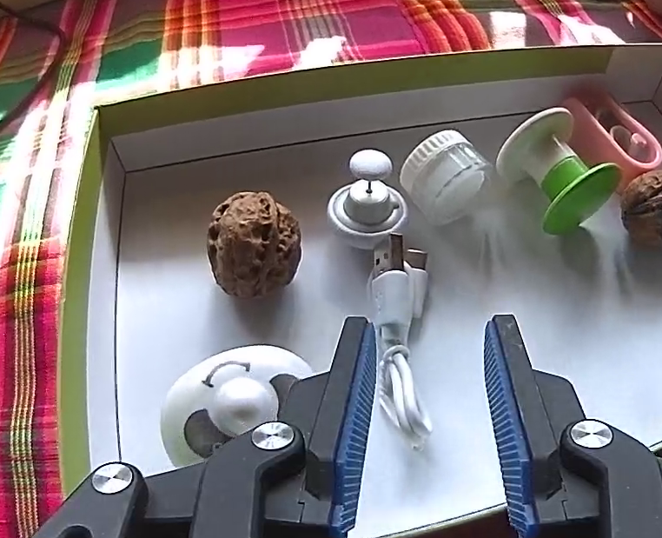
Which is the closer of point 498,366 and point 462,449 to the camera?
point 498,366

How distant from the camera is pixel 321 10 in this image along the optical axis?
10.16 inches

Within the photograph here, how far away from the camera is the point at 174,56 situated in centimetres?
23.6

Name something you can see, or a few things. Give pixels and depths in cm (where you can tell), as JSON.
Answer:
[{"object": "white cable", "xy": [396, 327]}, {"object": "tray", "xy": [97, 162], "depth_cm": 16.8}, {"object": "white round gadget", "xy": [220, 408], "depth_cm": 12.6}, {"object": "walnut", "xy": [253, 242], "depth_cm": 15.0}]

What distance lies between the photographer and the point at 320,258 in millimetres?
175

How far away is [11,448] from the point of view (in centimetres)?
14.5

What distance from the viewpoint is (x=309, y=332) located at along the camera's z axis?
0.163 m

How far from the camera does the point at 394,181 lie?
0.626 ft

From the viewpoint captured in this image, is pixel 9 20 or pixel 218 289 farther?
pixel 9 20

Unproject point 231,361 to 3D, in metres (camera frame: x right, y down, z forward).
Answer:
(-0.026, 0.024, 0.135)

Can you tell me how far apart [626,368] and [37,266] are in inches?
8.16

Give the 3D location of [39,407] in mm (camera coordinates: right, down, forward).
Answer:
(-97, 47, 154)

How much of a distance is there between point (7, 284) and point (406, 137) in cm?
16.6

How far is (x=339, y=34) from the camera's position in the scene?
0.244 meters

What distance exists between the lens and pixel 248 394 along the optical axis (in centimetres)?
12.9

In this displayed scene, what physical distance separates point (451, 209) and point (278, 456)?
0.113m

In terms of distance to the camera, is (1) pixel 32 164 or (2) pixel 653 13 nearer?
(1) pixel 32 164

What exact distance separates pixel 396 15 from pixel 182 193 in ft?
0.486
